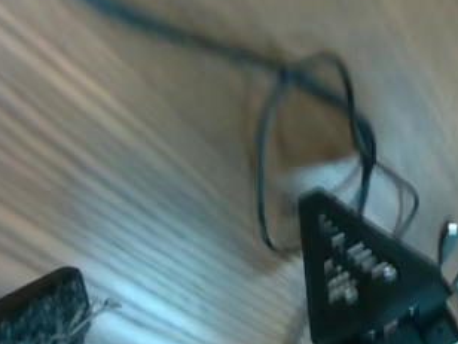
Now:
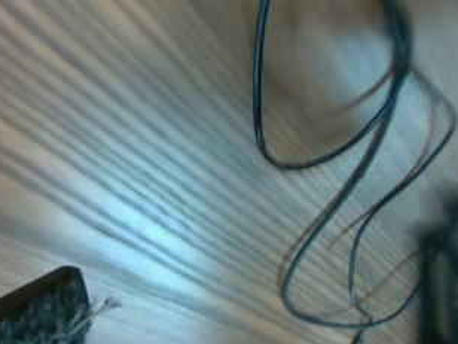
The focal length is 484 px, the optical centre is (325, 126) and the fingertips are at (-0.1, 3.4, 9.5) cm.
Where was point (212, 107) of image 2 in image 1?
[223, 212]
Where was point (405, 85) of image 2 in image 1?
[374, 173]
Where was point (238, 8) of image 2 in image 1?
[239, 137]
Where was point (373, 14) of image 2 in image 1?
[343, 129]
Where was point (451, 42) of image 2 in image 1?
[406, 137]
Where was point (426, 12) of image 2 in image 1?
[382, 120]
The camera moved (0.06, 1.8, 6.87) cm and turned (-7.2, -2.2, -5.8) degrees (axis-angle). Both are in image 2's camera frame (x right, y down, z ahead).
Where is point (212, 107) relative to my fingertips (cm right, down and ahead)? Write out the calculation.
Same point in image 1: (223, 212)
Lens distortion: small
Corrected for the turn = (223, 212) rotated by (7.2, 2.2, 5.8) degrees = (238, 140)
Disparity in y = 140 - 107 = 33 px
Pixels from centre = 140 - 126 = 14 px
Depth = (focal length * move down - pixels from centre * move ahead) / disparity = (484 * 1.8 - 14 * 6.87) / 33 = (871.2 - 96.18) / 33 = 775.02 / 33 = 23.5 cm
Right of the camera = (x - centre x) * depth / focal length = (212 - 325) * 23.5 / 484 = -5.5 cm
Down from the camera = (y - centre y) * depth / focal length = (107 - 126) * 23.5 / 484 = -0.9 cm
Offset = (right, down, depth) - fingertips = (-5.5, -0.9, 23.5) - (-0.1, 3.4, 9.5) = (-5.4, -4.3, 14.0) cm
Is that point where the fingertips would close? no
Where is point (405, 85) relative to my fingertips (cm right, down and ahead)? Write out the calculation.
Same point in image 1: (374, 173)
Lens distortion: small
Corrected for the turn = (374, 173) rotated by (7.2, 2.2, 5.8) degrees = (391, 118)
Disparity in y = 118 - 85 = 33 px
Pixels from centre = 118 - 126 = -8 px
Depth = (focal length * move down - pixels from centre * move ahead) / disparity = (484 * 1.8 - (-8) * 6.87) / 33 = (871.2 - (-54.96)) / 33 = 926.16 / 33 = 28.1 cm
Right of the camera = (x - centre x) * depth / focal length = (405 - 325) * 28.1 / 484 = 4.6 cm
Down from the camera = (y - centre y) * depth / focal length = (85 - 126) * 28.1 / 484 = -2.4 cm
Offset = (right, down, depth) - fingertips = (4.6, -2.4, 28.1) - (-0.1, 3.4, 9.5) = (4.7, -5.8, 18.6) cm
Is that point where the fingertips would close? no
